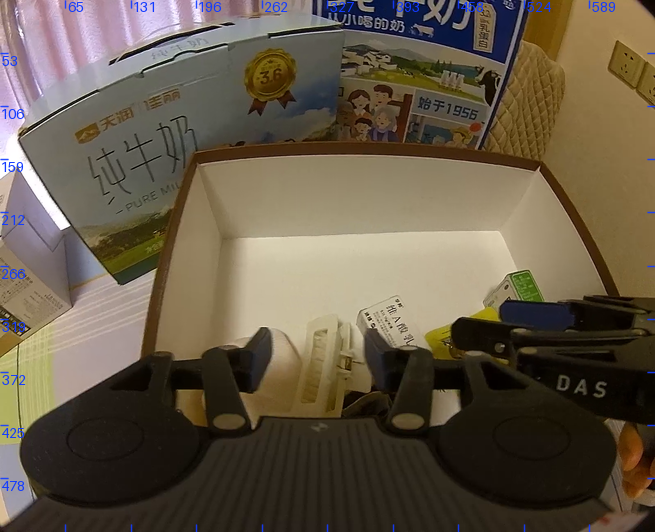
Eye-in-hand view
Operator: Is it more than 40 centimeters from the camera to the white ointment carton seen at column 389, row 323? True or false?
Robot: false
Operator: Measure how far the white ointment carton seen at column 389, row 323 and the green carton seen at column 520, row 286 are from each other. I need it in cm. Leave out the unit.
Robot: 12.8
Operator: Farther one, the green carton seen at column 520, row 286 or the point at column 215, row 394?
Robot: green carton seen at column 520, row 286
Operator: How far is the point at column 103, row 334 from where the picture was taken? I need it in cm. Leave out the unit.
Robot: 24.6
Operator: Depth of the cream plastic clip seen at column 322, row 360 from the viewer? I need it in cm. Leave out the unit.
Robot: 21.3
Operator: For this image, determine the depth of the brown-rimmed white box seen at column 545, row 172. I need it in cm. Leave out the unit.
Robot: 24.8
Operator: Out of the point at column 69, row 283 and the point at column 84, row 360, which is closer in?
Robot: point at column 84, row 360
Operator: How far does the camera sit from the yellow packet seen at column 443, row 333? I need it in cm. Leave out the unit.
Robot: 26.1
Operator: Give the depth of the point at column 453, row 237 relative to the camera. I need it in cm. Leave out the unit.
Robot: 33.5
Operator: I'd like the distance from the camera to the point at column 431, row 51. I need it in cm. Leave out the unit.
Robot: 25.0
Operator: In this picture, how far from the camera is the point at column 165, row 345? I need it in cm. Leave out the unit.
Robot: 15.6
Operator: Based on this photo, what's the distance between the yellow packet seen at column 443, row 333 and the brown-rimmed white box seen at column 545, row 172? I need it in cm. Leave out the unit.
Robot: 20.1
